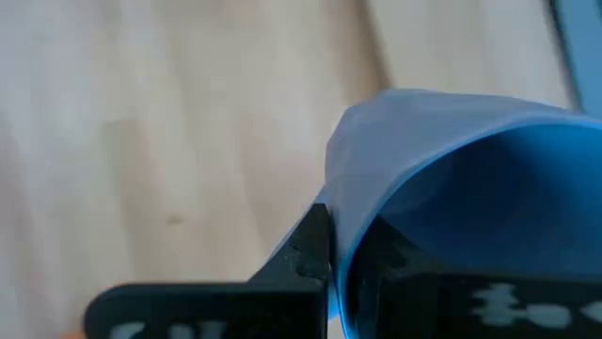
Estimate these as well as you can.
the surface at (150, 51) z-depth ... 0.344m
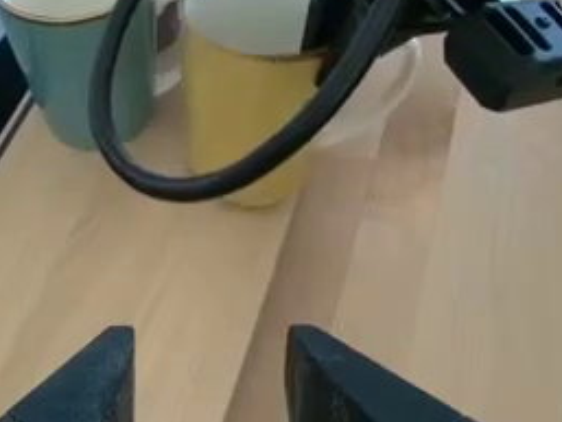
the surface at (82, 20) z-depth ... 0.369m
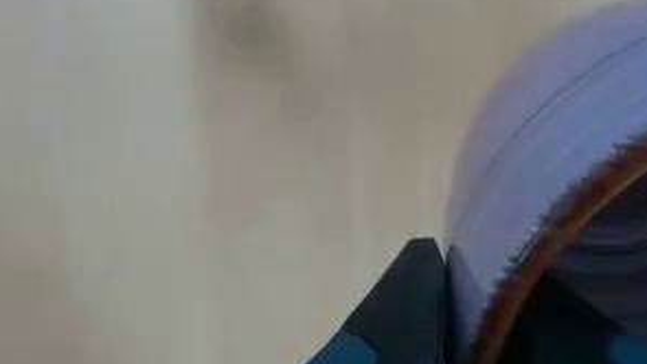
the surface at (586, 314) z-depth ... 0.076m
